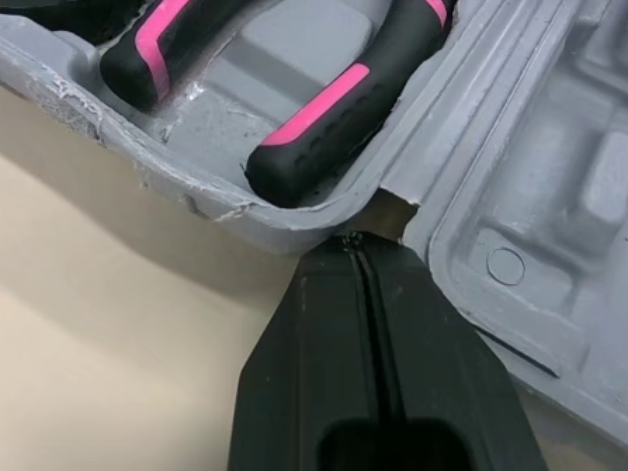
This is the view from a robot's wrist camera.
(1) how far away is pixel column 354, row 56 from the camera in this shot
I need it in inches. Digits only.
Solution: 5
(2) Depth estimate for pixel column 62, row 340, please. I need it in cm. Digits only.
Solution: 10
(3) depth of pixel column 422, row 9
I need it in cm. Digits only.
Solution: 11
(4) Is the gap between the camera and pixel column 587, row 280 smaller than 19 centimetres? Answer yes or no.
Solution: Yes
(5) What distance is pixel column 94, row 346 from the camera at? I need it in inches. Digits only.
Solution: 4
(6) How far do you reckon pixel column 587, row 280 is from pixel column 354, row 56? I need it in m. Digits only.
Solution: 0.06
